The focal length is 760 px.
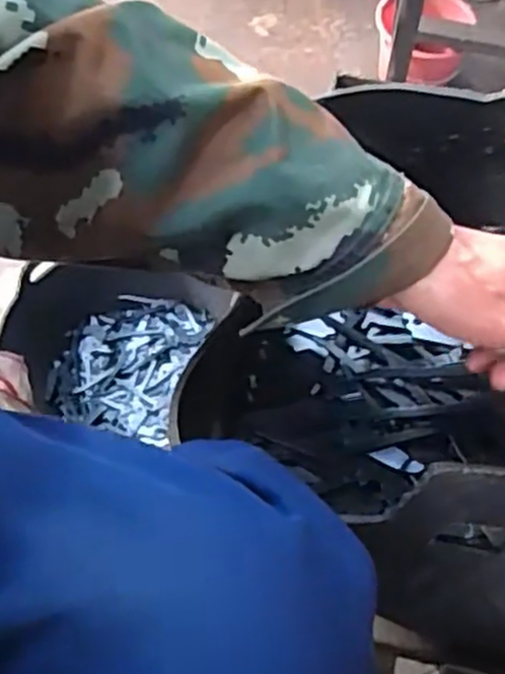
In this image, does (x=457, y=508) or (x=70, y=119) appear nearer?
(x=70, y=119)

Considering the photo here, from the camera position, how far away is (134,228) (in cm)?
34.6

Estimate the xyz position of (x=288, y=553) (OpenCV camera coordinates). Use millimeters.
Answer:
(13, 73, 259)

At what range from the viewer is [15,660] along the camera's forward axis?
9.94 inches

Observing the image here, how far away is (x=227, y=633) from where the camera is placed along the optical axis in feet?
0.79

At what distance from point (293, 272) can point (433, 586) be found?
170 mm

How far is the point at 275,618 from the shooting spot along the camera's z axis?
24.6 centimetres

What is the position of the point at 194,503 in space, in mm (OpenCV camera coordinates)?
(-20, 59, 273)

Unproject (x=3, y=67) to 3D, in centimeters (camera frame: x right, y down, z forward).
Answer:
(-9.4, -10.3, 29.3)

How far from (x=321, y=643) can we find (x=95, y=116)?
22.0 cm

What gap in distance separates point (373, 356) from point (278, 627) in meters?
0.28

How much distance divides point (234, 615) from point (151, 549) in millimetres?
35

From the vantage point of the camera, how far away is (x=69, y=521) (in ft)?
0.87

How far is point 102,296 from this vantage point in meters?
1.29

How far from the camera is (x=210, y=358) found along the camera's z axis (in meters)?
0.53

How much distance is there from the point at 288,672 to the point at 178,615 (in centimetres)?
3.9

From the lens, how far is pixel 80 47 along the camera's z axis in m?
0.30

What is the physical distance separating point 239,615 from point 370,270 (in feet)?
0.53

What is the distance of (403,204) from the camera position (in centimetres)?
34.2
